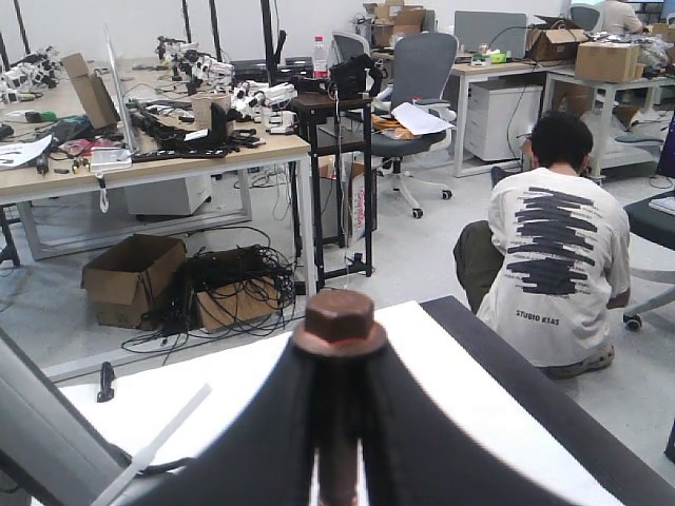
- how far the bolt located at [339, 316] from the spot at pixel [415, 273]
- 234 centimetres
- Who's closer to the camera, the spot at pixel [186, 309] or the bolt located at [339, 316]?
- the bolt located at [339, 316]
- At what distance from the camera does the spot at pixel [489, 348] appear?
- 80 centimetres
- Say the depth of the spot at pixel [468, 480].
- 7 centimetres
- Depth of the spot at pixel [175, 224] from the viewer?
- 302 centimetres
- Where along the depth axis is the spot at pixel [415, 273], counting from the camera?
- 241 centimetres
